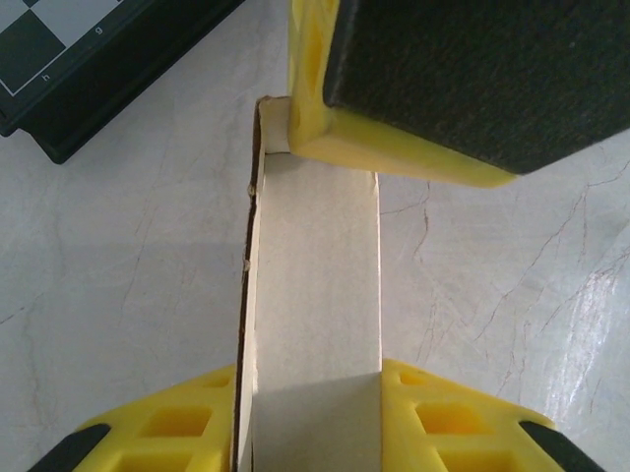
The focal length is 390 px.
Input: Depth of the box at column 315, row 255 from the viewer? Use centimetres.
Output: about 8.2 cm
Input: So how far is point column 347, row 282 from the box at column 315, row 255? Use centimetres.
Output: about 0.9 cm
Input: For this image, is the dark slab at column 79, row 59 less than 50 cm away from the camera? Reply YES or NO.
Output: YES
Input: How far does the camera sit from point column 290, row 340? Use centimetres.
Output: about 7.9 cm
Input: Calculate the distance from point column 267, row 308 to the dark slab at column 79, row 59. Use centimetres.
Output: about 21.3 cm
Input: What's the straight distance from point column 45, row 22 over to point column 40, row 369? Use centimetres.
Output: about 20.2 cm
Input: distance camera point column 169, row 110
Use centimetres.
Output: about 24.8 cm
